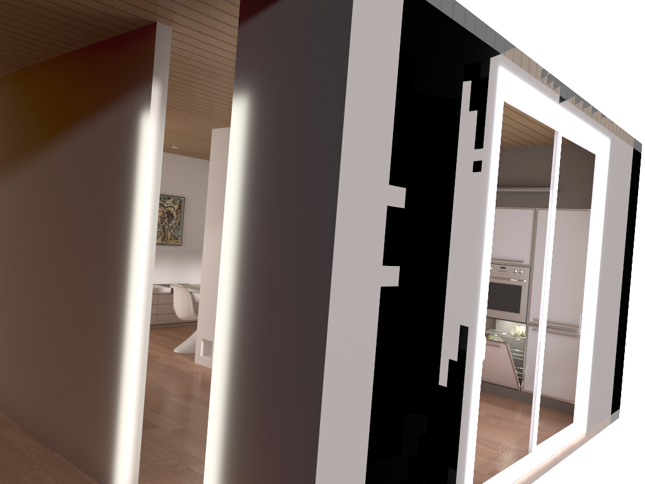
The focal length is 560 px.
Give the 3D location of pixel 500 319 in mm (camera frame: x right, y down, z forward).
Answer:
(1946, 851, 6110)

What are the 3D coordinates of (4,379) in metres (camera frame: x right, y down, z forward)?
(-2.49, 1.07, 4.36)

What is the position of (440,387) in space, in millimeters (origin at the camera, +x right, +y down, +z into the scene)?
(621, 764, 2937)

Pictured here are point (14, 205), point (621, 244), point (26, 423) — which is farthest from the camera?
point (621, 244)

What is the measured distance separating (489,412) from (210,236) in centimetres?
350

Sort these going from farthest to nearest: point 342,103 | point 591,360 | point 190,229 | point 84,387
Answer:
point 190,229 > point 591,360 > point 84,387 > point 342,103

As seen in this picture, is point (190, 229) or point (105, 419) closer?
point (105, 419)

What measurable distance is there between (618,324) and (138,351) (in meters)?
4.73

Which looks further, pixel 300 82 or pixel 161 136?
pixel 161 136

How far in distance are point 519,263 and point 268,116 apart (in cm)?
429

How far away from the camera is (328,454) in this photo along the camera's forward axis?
7.44 ft

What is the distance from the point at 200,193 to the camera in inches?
371

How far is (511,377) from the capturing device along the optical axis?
587cm

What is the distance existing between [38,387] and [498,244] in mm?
4628

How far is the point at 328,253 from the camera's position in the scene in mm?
2224

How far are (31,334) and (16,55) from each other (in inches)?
79.7

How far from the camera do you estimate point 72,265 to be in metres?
3.68

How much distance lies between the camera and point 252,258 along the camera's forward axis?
252 cm

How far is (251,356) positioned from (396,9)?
1.65 m

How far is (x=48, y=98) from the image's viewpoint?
405 cm

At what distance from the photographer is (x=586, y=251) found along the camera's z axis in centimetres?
555

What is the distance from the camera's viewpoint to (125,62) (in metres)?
3.34
